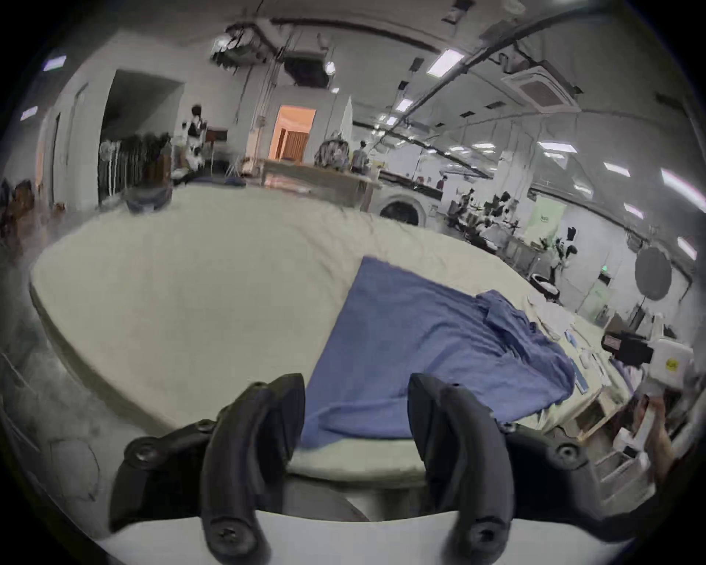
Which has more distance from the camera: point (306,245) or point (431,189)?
Of point (431,189) and point (306,245), the one sitting further away is point (431,189).
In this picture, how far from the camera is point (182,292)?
Point (182,292) is at a depth of 255 mm.
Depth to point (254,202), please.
Along the camera's viewing axis, point (254,202) is 703 mm out.
